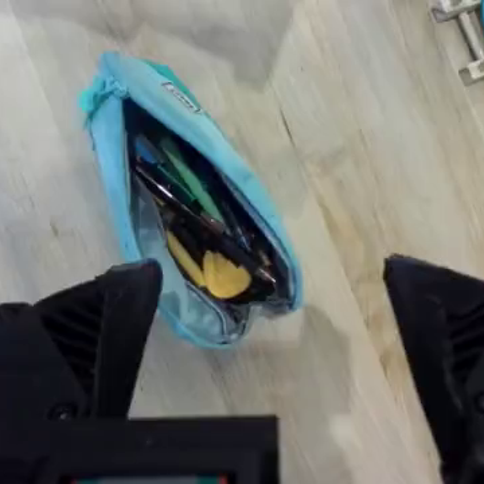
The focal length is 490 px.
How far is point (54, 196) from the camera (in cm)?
39.0
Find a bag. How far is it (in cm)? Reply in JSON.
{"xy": [137, 101], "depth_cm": 31.4}
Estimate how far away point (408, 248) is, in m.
0.448
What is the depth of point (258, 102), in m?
0.435
